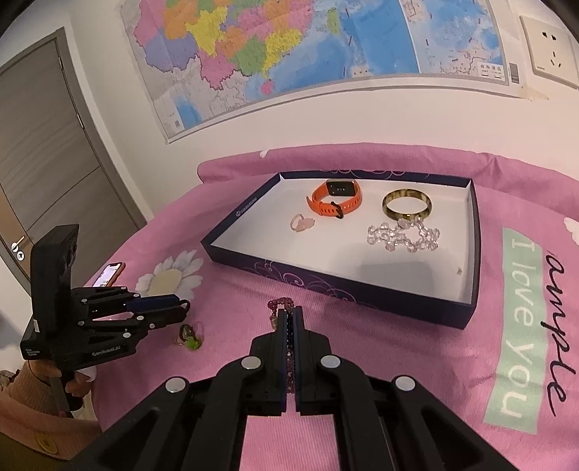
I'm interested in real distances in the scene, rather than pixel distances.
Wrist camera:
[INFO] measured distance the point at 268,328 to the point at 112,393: 201 mm
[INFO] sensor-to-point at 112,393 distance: 166 mm
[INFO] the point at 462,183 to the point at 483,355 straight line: 204 mm
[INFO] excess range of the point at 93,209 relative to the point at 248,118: 583 mm
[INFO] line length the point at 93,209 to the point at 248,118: 1211 mm
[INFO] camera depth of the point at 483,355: 112 mm
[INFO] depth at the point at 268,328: 197 mm
